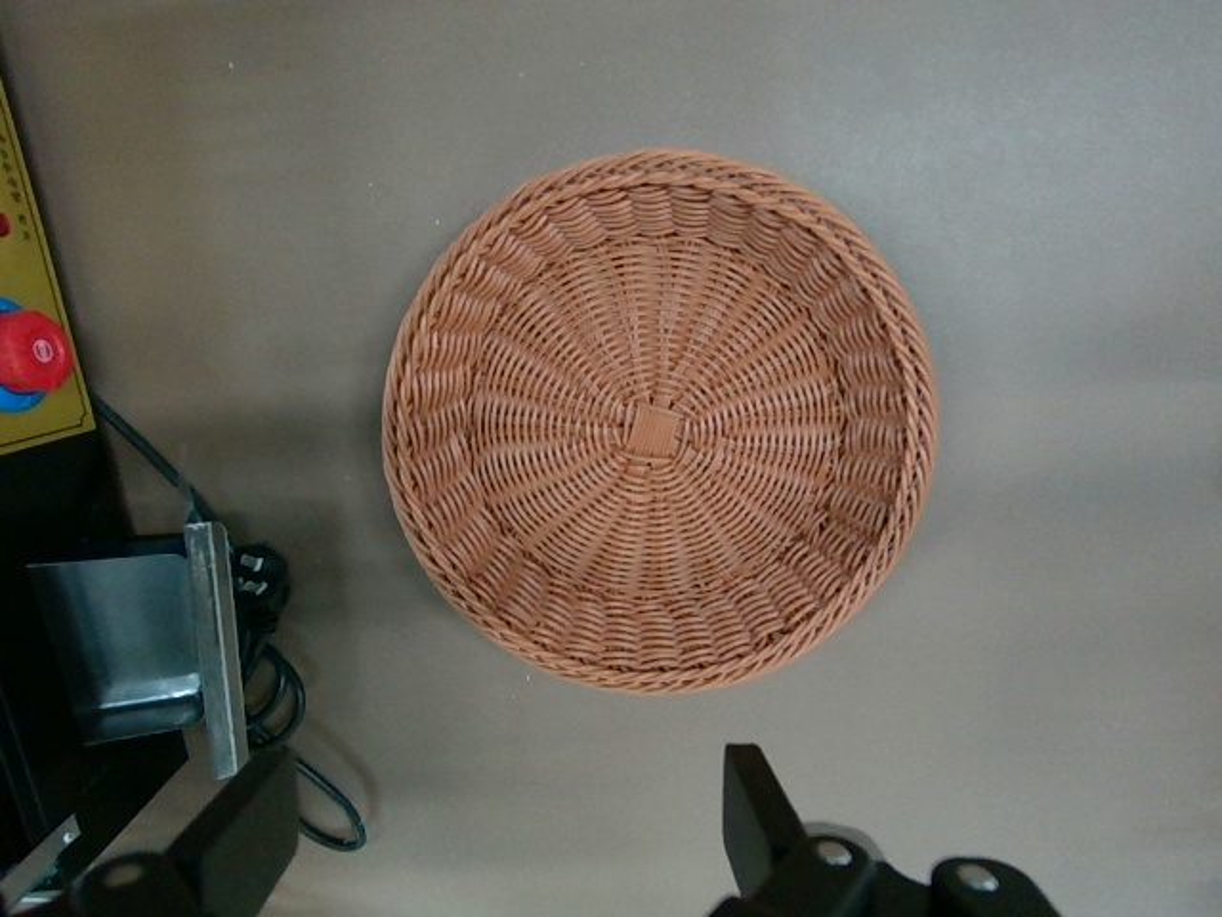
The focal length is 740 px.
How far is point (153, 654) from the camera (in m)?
0.425
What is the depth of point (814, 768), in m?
0.502
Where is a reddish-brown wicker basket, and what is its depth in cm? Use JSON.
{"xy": [659, 409], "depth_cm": 42.9}
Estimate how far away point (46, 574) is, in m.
0.394
